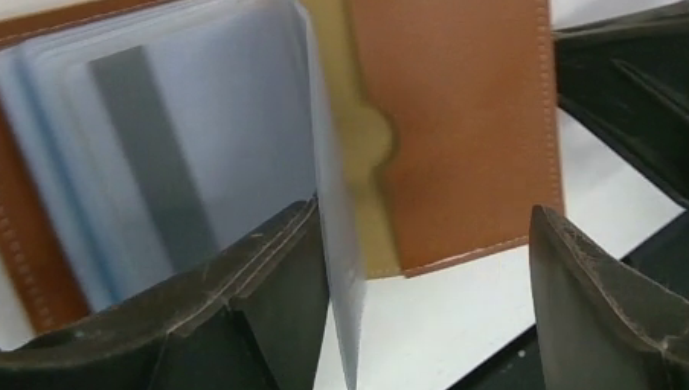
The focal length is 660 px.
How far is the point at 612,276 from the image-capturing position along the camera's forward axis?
93 mm

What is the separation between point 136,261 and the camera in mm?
174

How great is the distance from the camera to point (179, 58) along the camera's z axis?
165 mm

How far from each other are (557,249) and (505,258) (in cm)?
16.0

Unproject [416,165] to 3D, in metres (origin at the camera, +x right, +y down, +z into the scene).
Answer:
(0.022, -0.009, 0.194)

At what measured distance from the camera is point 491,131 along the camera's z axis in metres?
0.191

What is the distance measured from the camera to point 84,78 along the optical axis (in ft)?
0.511

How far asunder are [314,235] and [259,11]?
69 millimetres

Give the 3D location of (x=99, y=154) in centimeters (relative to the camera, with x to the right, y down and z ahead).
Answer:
(-5.5, -1.0, 16.3)

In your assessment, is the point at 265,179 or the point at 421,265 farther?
the point at 421,265

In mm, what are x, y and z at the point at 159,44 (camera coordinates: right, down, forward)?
(-43, -36, 162)

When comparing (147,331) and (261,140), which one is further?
(261,140)

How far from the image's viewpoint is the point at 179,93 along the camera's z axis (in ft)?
0.550

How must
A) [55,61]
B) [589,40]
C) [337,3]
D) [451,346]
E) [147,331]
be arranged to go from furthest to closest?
[451,346] > [589,40] > [337,3] > [55,61] > [147,331]

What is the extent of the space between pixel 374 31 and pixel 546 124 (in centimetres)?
5.9

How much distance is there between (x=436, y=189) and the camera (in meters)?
0.198

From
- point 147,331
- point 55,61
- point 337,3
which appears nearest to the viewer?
point 147,331

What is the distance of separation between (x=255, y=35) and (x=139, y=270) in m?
0.065

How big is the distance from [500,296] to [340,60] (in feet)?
0.435

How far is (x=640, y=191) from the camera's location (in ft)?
1.011

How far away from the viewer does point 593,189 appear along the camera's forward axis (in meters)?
0.285

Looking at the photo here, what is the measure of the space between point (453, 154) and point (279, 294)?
0.323 feet
